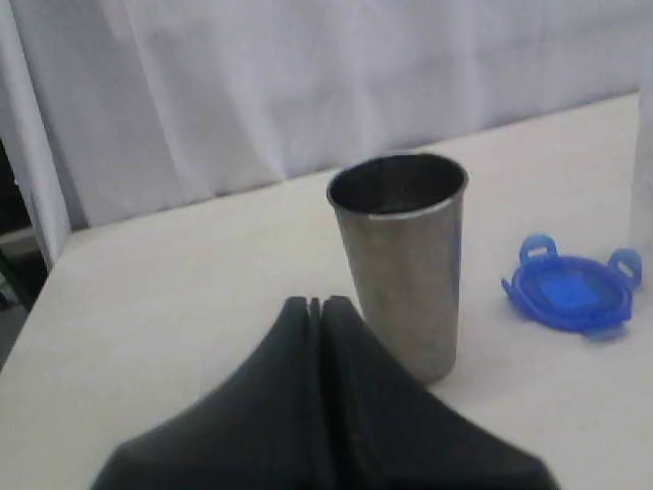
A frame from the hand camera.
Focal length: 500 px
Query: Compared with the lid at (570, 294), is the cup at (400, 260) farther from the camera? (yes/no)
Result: no
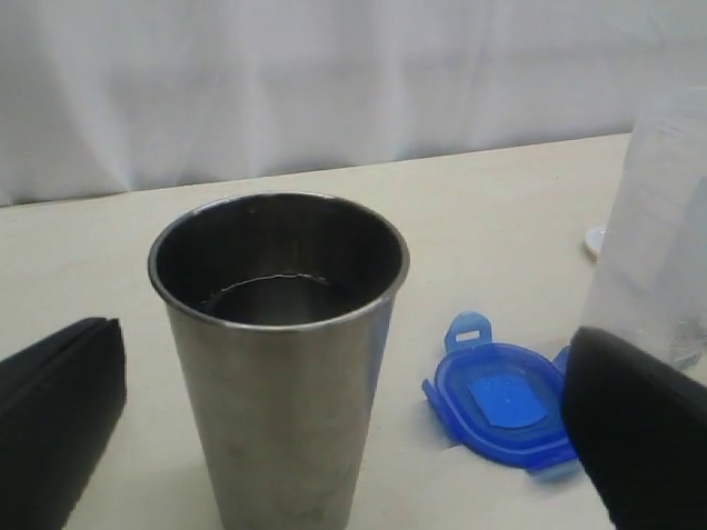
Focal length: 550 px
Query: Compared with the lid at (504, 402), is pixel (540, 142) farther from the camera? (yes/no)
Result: yes
